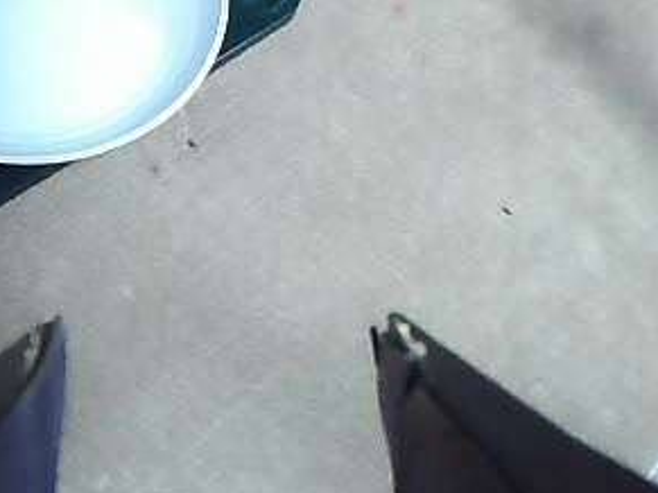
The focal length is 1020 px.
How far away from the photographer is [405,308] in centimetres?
49.5

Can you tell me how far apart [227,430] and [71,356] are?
7.3 cm

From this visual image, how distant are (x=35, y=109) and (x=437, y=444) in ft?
1.315

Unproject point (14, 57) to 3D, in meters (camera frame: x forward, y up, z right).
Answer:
(0.481, 0.091, -0.152)

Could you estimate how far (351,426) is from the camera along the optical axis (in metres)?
0.460

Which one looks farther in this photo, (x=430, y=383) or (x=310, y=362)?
(x=310, y=362)

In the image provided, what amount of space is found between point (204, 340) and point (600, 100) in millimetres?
280

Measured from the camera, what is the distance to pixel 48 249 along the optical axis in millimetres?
450

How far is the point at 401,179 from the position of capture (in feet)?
1.729

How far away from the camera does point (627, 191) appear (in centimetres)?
57.1

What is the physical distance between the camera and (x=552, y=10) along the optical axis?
617 mm

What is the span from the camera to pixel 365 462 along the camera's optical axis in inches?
17.92

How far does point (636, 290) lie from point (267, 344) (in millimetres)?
198

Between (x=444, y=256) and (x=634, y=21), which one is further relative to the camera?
(x=634, y=21)

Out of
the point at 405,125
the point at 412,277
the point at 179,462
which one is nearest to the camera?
the point at 179,462

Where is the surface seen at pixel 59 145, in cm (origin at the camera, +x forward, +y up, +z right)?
(46.0, 4.6, -12.3)

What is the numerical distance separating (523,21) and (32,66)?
28.9cm

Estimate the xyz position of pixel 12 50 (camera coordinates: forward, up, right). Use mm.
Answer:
(482, 95, -154)

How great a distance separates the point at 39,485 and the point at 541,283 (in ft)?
1.414

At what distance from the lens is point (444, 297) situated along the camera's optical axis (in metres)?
0.504

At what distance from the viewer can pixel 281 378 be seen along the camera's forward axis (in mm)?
459

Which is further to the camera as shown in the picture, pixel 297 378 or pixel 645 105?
pixel 645 105

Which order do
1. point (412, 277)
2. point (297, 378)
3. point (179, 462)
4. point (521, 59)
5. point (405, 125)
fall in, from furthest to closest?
1. point (521, 59)
2. point (405, 125)
3. point (412, 277)
4. point (297, 378)
5. point (179, 462)
